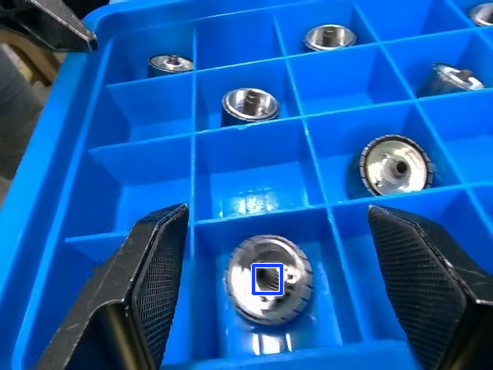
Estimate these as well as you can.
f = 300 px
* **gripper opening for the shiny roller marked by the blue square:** 3.4 cm
